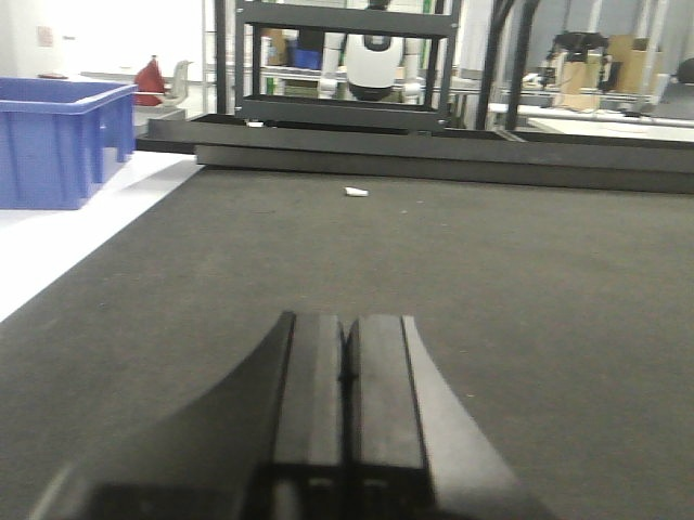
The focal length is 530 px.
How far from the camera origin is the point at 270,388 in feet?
0.283

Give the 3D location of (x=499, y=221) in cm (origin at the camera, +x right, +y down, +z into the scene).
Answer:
(24.3, -2.2, 79.2)

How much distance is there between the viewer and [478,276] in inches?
23.22

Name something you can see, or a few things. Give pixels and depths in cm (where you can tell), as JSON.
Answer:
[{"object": "low dark ledge", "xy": [434, 163], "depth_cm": 101.7}, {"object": "black metal rack", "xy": [347, 105]}]

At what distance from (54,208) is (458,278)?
0.580 metres

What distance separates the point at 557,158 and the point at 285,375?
1.021 metres

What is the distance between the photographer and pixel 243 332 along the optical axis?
1.466ft

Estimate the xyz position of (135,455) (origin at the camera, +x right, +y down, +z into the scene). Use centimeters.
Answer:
(-2.4, 2.7, 6.6)

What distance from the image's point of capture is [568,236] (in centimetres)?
74.2

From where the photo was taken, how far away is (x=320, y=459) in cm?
7.2

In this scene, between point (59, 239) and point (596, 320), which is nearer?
point (596, 320)

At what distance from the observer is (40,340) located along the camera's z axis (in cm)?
41.4

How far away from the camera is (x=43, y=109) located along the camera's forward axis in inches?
29.09

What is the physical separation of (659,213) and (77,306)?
865 millimetres

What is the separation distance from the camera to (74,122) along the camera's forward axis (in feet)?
2.479

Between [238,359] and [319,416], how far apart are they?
0.341 metres

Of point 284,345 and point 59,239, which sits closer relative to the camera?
point 284,345

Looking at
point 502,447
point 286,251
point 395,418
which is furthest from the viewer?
point 286,251
